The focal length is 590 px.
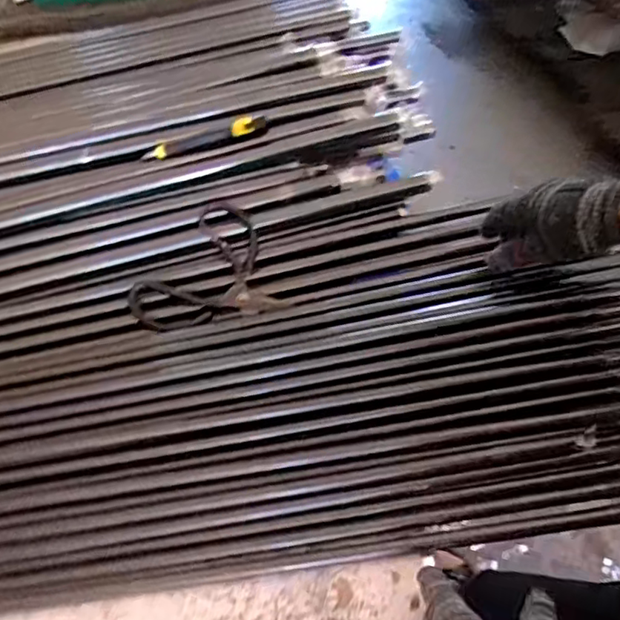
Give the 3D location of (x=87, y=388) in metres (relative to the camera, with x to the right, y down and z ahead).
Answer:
(-0.204, 0.073, 0.540)

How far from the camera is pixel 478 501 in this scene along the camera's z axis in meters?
0.491

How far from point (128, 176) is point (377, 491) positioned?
1.515 feet

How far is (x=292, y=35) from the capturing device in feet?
2.998

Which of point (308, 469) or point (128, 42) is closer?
point (308, 469)

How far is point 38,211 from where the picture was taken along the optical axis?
0.690 m

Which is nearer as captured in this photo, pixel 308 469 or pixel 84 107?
pixel 308 469

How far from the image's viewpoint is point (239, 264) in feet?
2.169

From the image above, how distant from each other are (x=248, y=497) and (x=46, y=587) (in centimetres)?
17.2

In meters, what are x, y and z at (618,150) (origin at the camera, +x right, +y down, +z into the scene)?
(0.987, -0.511, 1.896)

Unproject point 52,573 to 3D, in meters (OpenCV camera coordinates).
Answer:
(-0.207, 0.211, 0.472)

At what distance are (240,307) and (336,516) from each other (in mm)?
240

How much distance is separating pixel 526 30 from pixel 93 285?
2.462 metres

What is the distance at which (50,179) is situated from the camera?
700 mm

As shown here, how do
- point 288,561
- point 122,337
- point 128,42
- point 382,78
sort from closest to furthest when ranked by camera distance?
1. point 288,561
2. point 122,337
3. point 382,78
4. point 128,42

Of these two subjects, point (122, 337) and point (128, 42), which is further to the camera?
point (128, 42)

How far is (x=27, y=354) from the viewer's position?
1.977 ft

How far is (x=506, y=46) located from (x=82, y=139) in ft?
7.775

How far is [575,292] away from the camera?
54.5 centimetres

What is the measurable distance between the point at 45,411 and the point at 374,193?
1.401ft

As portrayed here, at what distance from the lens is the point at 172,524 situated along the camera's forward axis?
1.590ft

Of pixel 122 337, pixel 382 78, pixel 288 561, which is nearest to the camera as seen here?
pixel 288 561

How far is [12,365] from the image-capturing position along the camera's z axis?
0.592 metres
